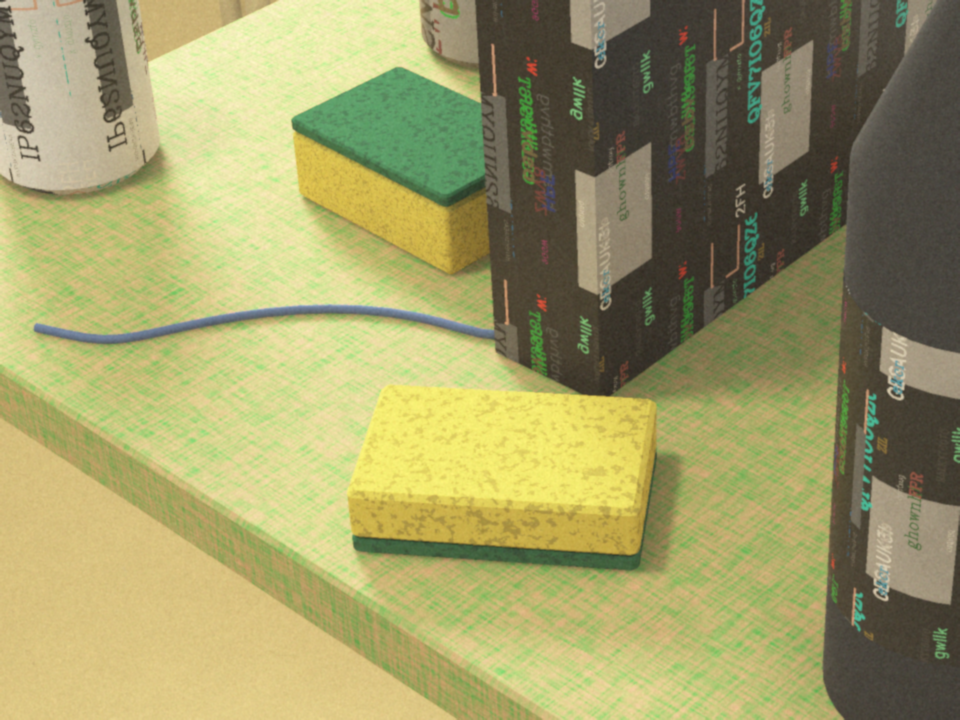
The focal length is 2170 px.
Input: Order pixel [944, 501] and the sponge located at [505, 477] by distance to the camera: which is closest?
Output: Pixel [944, 501].
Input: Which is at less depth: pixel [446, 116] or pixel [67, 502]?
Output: Pixel [446, 116].
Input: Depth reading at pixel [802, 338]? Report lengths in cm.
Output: 83.4 cm.
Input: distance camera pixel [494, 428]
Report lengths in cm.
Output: 75.4 cm.
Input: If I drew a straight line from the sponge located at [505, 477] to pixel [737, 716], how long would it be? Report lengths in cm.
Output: 11.7 cm.
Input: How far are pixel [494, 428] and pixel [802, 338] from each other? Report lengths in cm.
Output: 14.7 cm.
